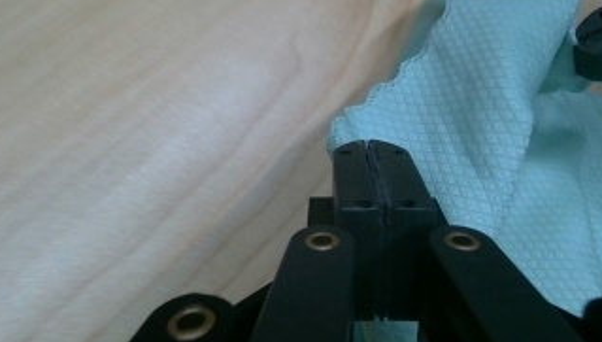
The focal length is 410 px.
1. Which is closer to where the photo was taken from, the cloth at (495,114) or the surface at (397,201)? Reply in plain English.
Comparing how far the cloth at (495,114) and the surface at (397,201) are from the camera, the nearer is the surface at (397,201).
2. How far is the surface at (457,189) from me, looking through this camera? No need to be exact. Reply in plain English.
The z-distance from the camera to the surface at (457,189) is 10 cm.
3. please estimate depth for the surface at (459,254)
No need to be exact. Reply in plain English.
Seen from the camera, the surface at (459,254) lies at a depth of 7 cm.
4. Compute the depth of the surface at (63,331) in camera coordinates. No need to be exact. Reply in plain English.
The range from the camera to the surface at (63,331) is 12 cm.
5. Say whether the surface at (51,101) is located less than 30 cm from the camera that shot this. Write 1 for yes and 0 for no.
1
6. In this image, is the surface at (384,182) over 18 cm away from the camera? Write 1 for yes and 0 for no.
0
